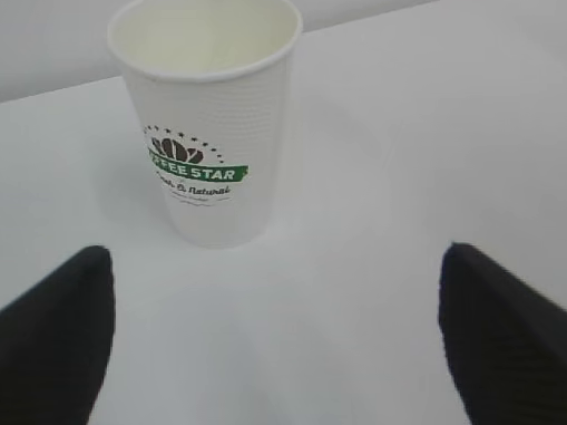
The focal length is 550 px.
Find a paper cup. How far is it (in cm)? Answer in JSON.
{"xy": [202, 50], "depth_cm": 29.4}
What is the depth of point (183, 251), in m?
0.289
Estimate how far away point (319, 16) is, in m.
0.509
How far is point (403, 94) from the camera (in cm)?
40.6
